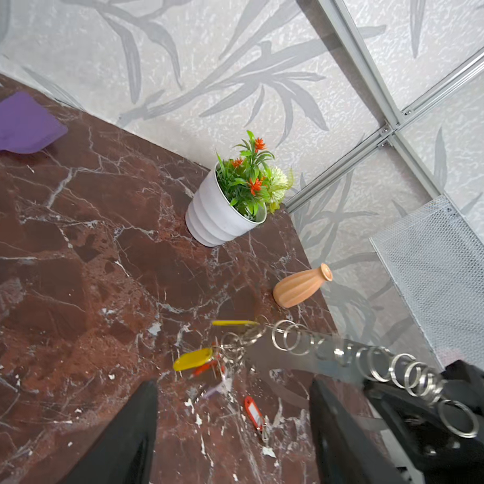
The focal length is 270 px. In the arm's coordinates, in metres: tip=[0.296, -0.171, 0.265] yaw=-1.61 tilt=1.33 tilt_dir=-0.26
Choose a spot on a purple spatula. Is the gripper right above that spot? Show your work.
Purple spatula: pixel (23, 128)
Spot straight below the gripper: (28, 476)
Gap right in the image ≈ -0.167 m
Gap up in the image ≈ 0.326 m
Image right, in the arm's axes = (cos(yaw), sin(yaw)) = (cos(-1.61), sin(-1.61)) = (-0.039, -0.999)
Image up, in the arm's axes = (-sin(yaw), cos(yaw)) = (0.999, -0.039)
Move = gap right · image right + gap up · image up = -0.167 · (-0.039, -0.999) + 0.326 · (0.999, -0.039) = (0.332, 0.154) m
New position = tip + move = (0.296, -0.171) + (0.332, 0.154) = (0.628, -0.017) m
Length of the move = √(0.332² + 0.154²) = 0.366 m
Lined up (within 0.02 m)? 0.366 ≥ 0.02, so no
